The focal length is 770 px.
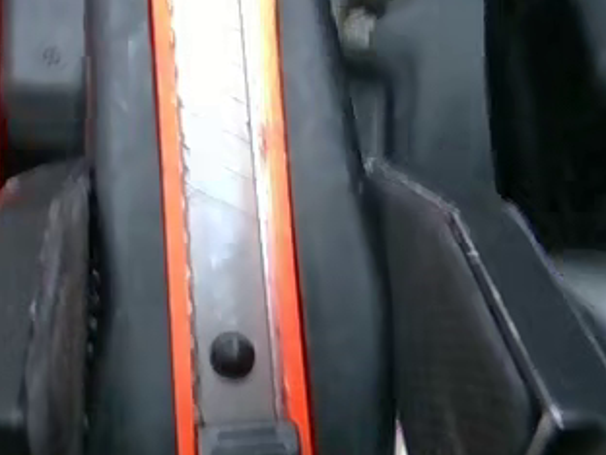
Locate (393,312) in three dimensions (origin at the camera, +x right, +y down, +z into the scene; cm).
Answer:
(1.0, 1.0, 9.0)

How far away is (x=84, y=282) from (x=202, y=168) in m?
0.020

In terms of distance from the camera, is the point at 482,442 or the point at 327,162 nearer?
the point at 482,442

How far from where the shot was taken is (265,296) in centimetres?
8.7

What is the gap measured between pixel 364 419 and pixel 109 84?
1.95 inches

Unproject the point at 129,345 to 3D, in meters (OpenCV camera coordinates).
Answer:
(-0.019, 0.013, 0.082)

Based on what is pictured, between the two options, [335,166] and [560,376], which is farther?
[335,166]

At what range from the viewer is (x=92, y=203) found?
8.8cm

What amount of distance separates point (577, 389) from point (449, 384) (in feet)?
0.047

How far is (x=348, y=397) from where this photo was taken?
0.280ft

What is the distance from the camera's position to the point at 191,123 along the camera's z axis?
3.66 inches

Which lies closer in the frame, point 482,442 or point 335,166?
point 482,442

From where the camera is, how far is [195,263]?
87 mm

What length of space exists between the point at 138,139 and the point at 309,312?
29 mm

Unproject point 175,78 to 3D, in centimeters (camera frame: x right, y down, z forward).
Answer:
(-1.6, -1.9, 9.4)

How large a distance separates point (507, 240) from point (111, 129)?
1.85 inches

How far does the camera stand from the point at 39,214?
75 millimetres

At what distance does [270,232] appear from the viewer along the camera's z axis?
9.0 centimetres

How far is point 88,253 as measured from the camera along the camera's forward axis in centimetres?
8.5

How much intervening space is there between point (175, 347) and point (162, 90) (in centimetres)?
3.2

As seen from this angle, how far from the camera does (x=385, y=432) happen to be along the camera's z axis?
0.086 metres
